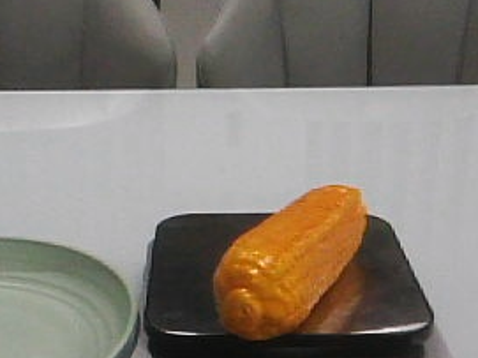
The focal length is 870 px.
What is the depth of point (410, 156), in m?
0.753
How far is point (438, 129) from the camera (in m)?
0.821
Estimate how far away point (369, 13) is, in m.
1.226
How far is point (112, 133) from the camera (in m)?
0.832
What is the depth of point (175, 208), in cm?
65.0
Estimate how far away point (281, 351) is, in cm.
39.9
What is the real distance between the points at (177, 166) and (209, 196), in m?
0.075
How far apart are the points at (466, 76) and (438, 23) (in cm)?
8.4
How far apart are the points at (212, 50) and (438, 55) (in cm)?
31.2
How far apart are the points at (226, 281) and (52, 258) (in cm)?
16.1
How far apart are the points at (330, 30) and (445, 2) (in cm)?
15.9
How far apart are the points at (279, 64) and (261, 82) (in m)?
0.044
